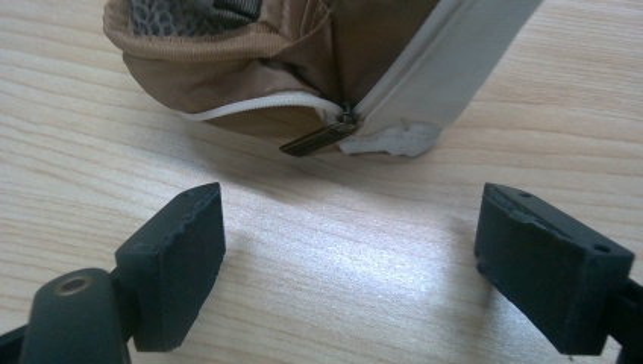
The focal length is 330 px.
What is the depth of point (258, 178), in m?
0.121
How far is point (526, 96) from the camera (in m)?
0.133
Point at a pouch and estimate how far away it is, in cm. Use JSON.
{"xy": [384, 62], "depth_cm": 8.5}
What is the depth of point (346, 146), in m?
0.117
